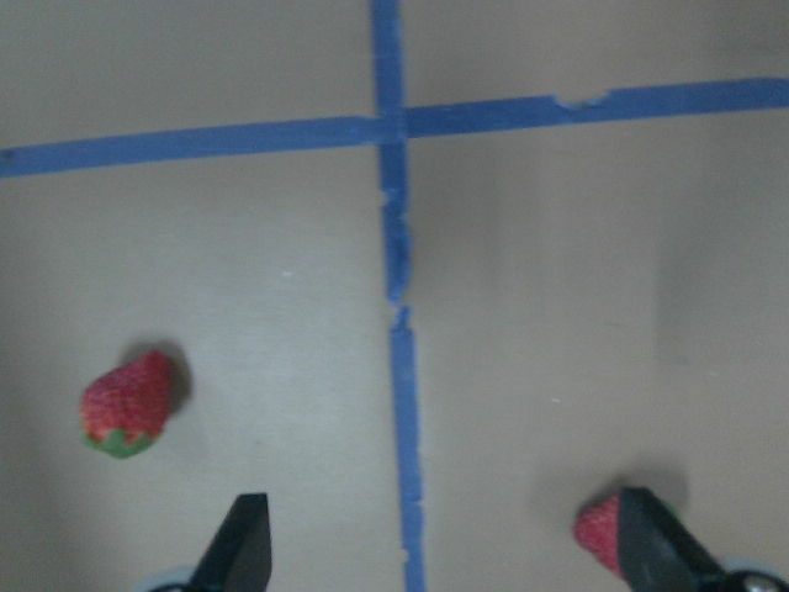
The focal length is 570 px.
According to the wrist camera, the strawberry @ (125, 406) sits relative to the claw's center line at 0.014 m up.
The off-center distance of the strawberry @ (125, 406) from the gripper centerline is 0.111 m left.
